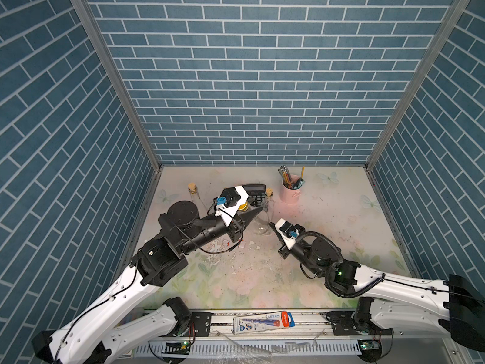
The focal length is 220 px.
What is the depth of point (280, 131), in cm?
110.6
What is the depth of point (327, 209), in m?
1.064
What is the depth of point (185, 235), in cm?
38.8
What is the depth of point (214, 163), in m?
1.278
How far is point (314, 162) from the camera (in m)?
1.274
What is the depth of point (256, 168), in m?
1.278
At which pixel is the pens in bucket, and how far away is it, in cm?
(283, 170), 97.0 cm
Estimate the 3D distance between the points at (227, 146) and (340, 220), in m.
0.667
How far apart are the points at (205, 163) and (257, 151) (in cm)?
30.2
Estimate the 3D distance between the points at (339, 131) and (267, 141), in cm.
36.1
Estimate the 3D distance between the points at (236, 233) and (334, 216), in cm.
68.4
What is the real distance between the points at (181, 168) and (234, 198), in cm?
87.9
